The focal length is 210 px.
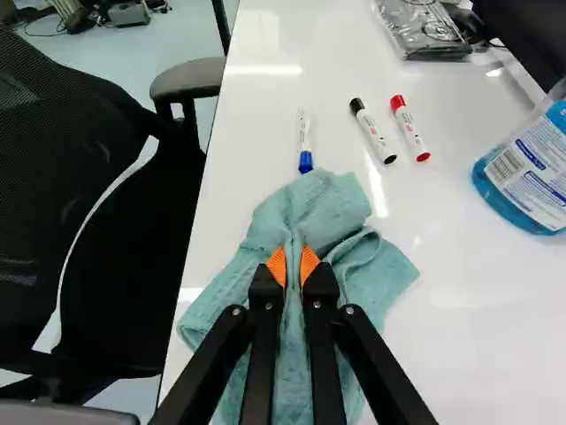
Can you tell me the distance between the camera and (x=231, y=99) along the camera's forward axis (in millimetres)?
332

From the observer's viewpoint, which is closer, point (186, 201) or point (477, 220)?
point (477, 220)

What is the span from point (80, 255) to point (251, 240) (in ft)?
1.48

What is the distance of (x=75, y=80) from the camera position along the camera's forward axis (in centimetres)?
36.0

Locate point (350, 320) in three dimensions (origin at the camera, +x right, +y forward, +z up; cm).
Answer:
(3.3, 11.7, -5.5)

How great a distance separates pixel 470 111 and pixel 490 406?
0.38 metres

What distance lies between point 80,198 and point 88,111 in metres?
0.16

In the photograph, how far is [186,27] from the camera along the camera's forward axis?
2.12 meters

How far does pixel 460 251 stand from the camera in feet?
0.71

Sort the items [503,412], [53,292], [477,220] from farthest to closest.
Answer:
[53,292] > [477,220] > [503,412]

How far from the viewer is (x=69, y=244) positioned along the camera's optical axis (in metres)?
0.38

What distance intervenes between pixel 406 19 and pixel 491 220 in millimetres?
452

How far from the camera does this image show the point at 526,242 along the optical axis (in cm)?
22.3

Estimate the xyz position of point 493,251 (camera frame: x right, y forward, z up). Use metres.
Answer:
(0.210, 0.218, -0.032)

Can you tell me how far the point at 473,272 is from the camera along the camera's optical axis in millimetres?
208

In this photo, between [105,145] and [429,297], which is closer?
[429,297]

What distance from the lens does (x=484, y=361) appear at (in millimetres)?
173
